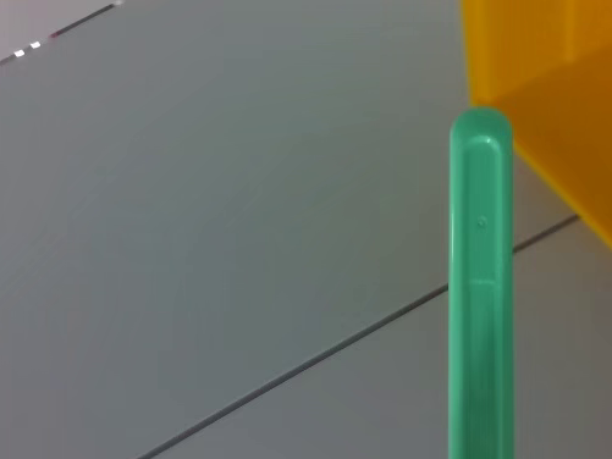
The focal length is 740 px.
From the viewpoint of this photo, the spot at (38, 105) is 62.6 cm away.
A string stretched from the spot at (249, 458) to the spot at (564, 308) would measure 18.8 cm.
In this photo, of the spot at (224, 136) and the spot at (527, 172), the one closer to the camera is the spot at (527, 172).
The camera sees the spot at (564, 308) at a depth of 40.5 cm.
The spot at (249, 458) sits 40.4 cm from the camera.
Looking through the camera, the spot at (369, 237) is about 46.3 cm away.
